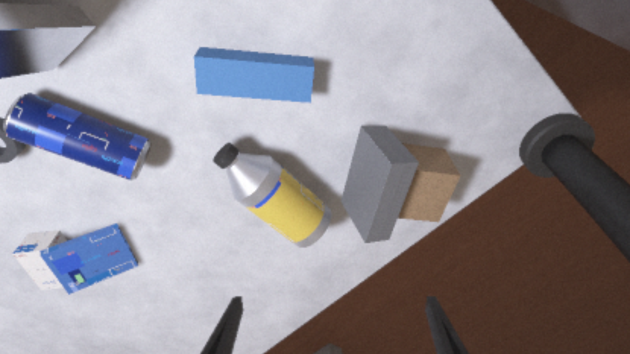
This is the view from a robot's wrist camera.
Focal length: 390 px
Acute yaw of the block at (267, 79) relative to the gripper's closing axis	7°
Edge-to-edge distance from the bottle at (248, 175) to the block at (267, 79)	5.9 cm
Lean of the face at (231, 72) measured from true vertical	90°
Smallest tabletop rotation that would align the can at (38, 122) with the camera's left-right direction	29°
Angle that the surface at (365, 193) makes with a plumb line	17°
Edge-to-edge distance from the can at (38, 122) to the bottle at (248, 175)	7.4 cm
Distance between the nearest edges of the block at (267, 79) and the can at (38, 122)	9.2 cm
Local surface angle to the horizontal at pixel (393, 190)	17°
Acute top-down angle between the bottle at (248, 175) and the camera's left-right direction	49°
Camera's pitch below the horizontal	54°
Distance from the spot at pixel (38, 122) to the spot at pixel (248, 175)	22.0 cm
